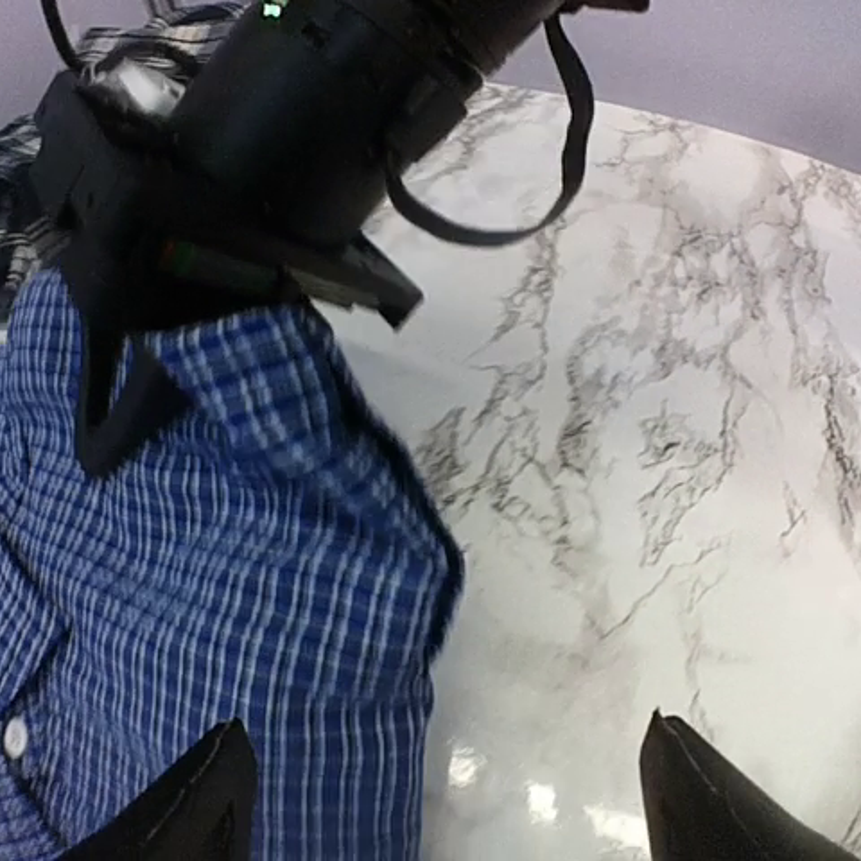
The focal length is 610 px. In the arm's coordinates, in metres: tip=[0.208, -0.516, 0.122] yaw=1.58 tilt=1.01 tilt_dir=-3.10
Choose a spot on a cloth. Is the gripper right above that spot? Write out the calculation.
Cloth: pixel (260, 573)
Where the gripper would land: (469, 775)
Offset right in the image ≈ -0.049 m
Offset up in the image ≈ 0.046 m
Image right, in the arm's axes = (cos(yaw), sin(yaw)) = (cos(1.58), sin(1.58)) = (-0.009, 1.000)
Image up, in the arm's axes = (-sin(yaw), cos(yaw)) = (-1.000, -0.009)
Move = offset right · image right + offset up · image up = -0.049 · (-0.009, 1.000) + 0.046 · (-1.000, -0.009) = (-0.046, -0.049) m
Goal = tip + move = (0.208, -0.516) + (-0.046, -0.049) = (0.162, -0.565) m
Distance to move = √((-0.046)² + (-0.049)²) = 0.067 m
Lined up (within 0.02 m)? 0.067 ≥ 0.02, so no
